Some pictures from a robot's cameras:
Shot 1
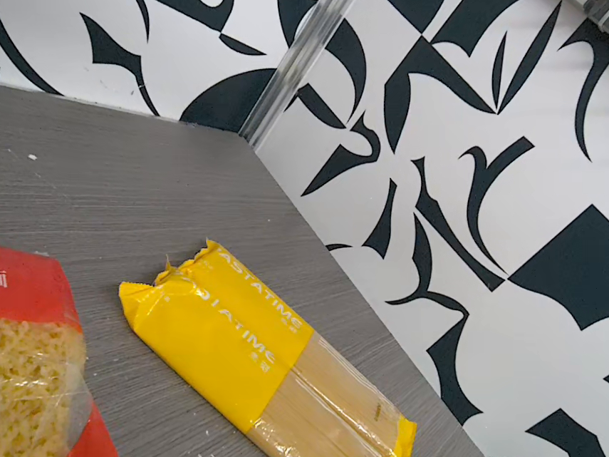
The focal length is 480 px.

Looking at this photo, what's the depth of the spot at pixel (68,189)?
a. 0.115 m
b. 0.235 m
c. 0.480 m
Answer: c. 0.480 m
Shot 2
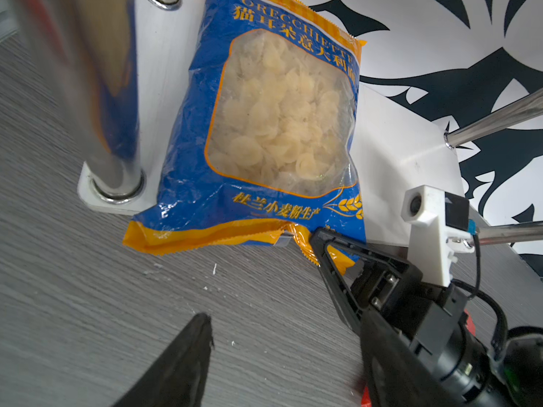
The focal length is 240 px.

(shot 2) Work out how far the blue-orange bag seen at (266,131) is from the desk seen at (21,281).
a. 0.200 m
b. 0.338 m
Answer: a. 0.200 m
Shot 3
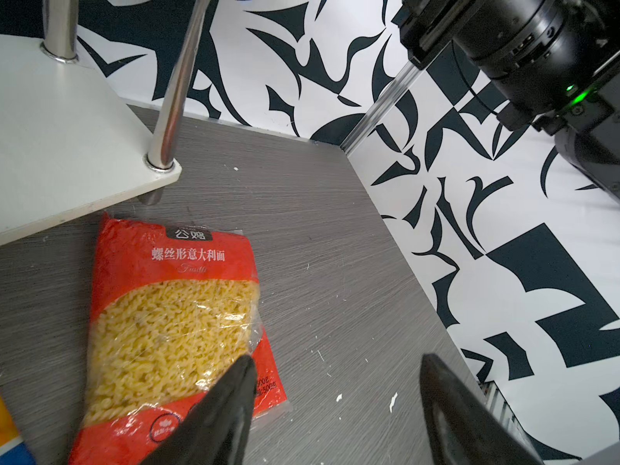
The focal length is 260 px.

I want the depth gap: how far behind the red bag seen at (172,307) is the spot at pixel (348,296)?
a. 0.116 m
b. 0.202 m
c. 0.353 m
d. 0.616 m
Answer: b. 0.202 m
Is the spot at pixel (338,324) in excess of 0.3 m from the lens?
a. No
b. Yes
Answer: b. Yes
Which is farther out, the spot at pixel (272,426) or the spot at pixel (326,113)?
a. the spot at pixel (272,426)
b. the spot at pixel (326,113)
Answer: b. the spot at pixel (326,113)
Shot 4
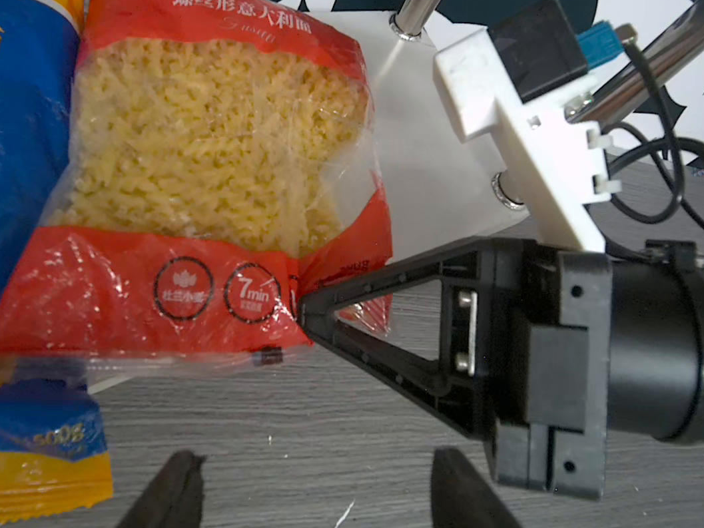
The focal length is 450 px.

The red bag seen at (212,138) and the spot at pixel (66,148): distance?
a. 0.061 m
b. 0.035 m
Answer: a. 0.061 m
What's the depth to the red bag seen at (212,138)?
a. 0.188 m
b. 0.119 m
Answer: a. 0.188 m
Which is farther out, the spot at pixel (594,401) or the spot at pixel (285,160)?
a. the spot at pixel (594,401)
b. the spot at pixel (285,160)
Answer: b. the spot at pixel (285,160)
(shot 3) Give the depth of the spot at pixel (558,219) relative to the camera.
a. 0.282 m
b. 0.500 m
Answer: b. 0.500 m
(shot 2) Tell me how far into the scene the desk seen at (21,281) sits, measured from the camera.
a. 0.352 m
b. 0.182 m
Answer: b. 0.182 m
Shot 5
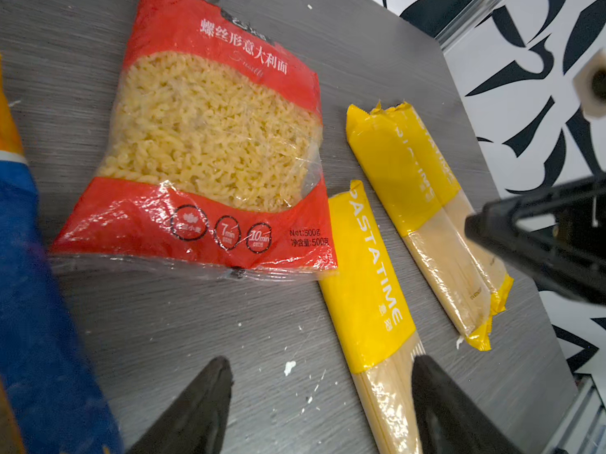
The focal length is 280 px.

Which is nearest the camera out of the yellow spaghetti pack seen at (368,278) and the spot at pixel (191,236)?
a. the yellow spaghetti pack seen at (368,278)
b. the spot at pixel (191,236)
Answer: b. the spot at pixel (191,236)
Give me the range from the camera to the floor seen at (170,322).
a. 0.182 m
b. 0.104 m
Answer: a. 0.182 m
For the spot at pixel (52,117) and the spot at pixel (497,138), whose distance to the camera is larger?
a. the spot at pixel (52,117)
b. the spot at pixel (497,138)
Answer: b. the spot at pixel (497,138)
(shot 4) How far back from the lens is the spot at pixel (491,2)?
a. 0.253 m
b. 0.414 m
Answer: b. 0.414 m
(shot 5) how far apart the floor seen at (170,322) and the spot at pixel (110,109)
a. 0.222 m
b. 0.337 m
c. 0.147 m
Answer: c. 0.147 m
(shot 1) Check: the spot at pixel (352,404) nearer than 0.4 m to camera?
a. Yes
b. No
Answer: b. No
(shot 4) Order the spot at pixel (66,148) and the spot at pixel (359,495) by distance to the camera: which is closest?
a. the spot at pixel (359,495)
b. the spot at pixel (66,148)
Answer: b. the spot at pixel (66,148)
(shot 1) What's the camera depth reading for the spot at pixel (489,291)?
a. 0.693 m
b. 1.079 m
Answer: a. 0.693 m
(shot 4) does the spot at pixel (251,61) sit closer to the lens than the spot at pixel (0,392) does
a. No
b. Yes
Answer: a. No
